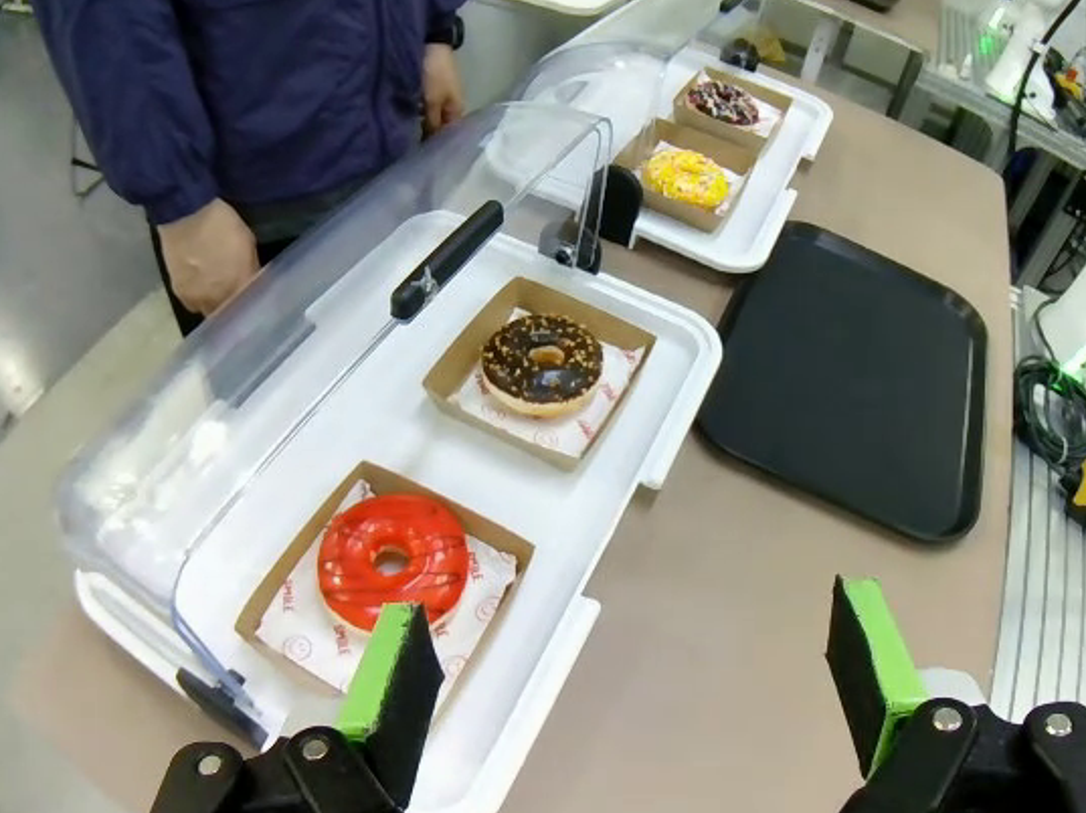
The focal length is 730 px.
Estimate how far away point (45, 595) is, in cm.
111.9
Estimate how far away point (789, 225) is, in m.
0.76
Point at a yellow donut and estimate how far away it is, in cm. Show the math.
Pixel: (682, 174)
Opposite edges: (646, 166), (729, 186)
Size in pixels = √((729 - 646)² + (186 - 166)²) = 85 px
Physical size ≈ 8.9 cm
Depth = focal length × physical size / size in pixels = 730 × 8.9 / 85 = 76.4 cm
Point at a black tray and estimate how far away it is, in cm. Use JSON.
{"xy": [848, 389], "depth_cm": 62.4}
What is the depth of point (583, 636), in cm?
42.5
